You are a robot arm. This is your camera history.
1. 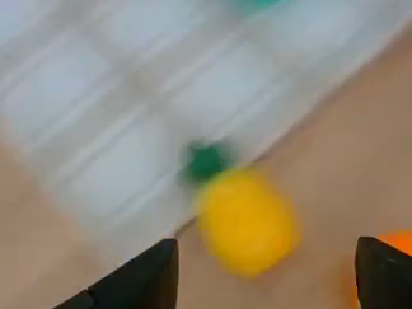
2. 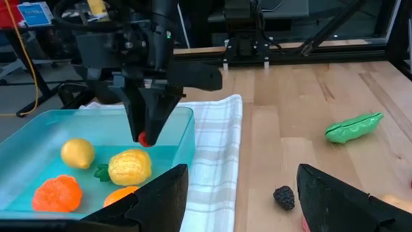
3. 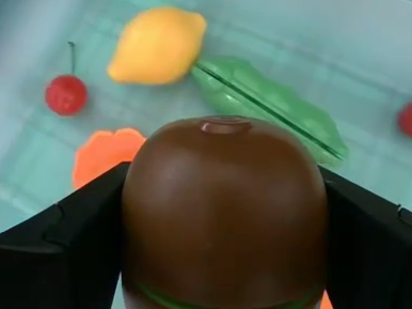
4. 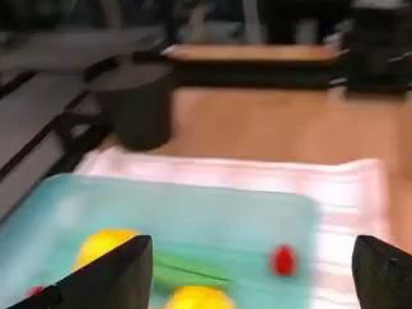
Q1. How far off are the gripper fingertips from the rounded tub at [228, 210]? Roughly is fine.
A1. approximately 32 cm

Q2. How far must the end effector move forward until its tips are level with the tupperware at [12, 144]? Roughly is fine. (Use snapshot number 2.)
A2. approximately 21 cm

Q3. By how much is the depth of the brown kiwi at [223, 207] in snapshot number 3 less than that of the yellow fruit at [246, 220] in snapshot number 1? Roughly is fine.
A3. 13 cm

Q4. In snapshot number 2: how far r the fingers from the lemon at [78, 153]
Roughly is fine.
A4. approximately 31 cm

